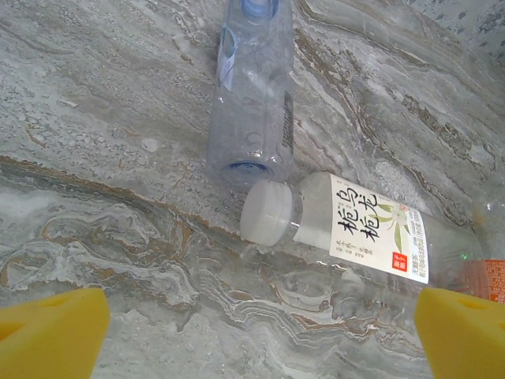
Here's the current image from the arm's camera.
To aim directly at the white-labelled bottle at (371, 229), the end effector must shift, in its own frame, down.
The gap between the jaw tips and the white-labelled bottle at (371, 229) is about 5.0 inches.
